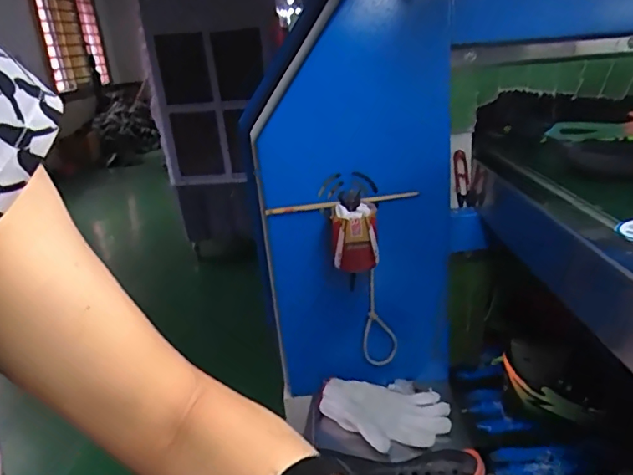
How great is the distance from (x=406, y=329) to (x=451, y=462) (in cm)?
27.8

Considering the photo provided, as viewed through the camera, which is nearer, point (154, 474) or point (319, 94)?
point (154, 474)

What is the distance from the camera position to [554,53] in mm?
693

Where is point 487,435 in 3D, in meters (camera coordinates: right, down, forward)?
(0.270, 0.312, 0.785)

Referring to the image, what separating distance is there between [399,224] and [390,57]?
277 mm

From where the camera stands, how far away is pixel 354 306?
2.651 ft

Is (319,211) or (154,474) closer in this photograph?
(154,474)

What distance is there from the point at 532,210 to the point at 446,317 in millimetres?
360

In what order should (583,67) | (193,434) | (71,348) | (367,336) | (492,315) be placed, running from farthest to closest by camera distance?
1. (492,315)
2. (367,336)
3. (583,67)
4. (193,434)
5. (71,348)

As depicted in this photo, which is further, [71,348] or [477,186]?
[477,186]

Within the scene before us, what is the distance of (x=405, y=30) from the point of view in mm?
679

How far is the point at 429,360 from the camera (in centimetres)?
88.1

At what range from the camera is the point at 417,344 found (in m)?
0.89

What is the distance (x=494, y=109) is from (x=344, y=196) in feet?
0.95

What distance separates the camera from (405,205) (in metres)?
0.83

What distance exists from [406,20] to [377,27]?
0.04m

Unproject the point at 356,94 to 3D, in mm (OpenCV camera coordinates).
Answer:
(63, -220, 782)

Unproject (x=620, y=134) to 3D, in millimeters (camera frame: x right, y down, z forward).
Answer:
(489, -166, 782)

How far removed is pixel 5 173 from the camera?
0.22 m

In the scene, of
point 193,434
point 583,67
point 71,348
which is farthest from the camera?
point 583,67

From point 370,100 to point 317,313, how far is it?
0.34m

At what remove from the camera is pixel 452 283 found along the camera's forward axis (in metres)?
0.82

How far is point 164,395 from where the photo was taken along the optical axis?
31.4 cm
